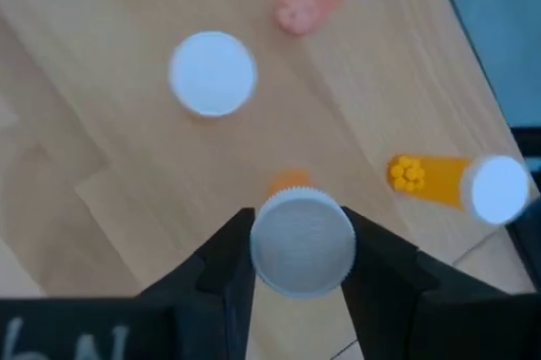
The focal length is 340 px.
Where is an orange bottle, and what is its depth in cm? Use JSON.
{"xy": [303, 241], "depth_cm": 8.1}
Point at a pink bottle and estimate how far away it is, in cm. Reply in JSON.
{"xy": [314, 3], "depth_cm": 15.9}
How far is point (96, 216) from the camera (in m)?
0.19
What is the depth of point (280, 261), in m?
0.08
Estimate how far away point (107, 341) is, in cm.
3.4
